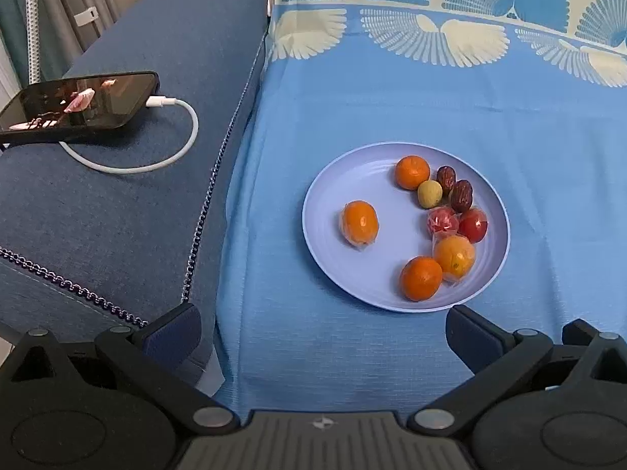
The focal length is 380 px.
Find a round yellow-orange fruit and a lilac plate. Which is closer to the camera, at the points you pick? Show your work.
Round yellow-orange fruit: pixel (419, 279), depth ≈ 30.0 cm
Lilac plate: pixel (361, 173), depth ≈ 40.2 cm
Comparison: 30.0 < 40.2
Closer to the camera: round yellow-orange fruit
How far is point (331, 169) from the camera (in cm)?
38.9
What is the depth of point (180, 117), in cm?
28.9
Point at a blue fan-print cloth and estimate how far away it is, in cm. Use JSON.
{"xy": [603, 162], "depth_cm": 41.1}
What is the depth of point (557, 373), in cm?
7.9
